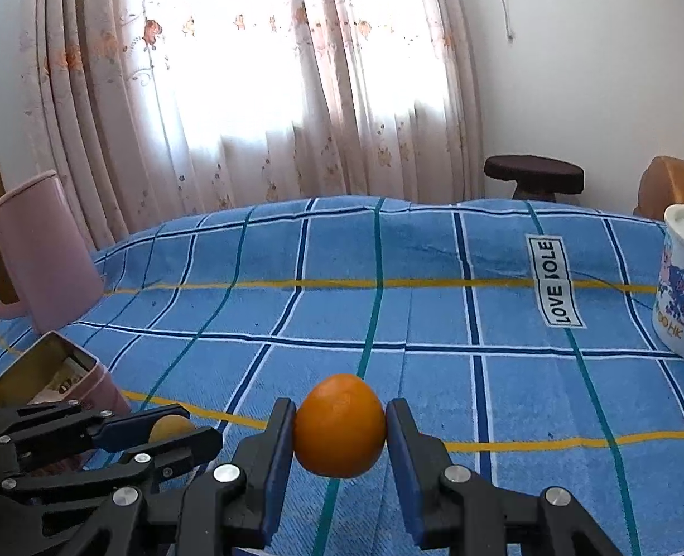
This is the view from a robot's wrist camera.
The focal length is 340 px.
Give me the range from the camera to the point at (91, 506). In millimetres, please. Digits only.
71
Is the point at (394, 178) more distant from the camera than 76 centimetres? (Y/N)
Y
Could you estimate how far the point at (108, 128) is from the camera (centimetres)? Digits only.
80.4
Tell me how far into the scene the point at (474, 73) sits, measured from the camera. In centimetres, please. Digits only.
190.4
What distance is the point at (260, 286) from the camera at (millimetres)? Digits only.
337
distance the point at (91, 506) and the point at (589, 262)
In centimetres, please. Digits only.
36.2
